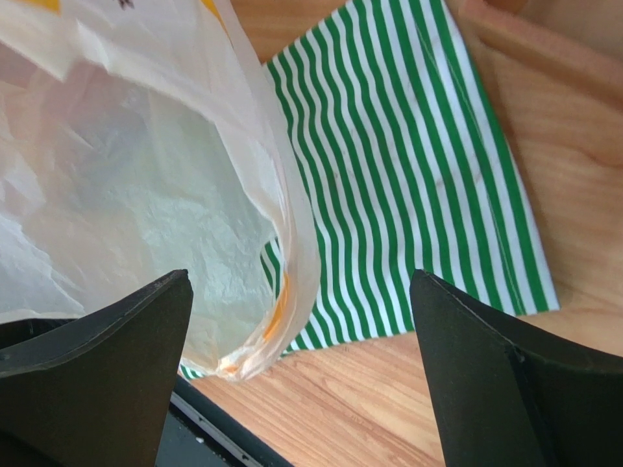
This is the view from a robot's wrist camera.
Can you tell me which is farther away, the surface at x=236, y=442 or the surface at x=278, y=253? The surface at x=236, y=442.
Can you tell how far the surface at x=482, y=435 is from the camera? Roughly 9.1 cm.
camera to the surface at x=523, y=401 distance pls Roughly 7.3 cm.
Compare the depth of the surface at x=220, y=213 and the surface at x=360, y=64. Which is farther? The surface at x=220, y=213.
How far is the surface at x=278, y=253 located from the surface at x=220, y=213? Roughly 5.0 cm.
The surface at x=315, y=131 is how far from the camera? Roughly 25.9 cm.
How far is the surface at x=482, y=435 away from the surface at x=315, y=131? Roughly 20.2 cm.
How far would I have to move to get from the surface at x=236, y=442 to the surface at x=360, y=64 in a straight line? Roughly 29.5 cm.
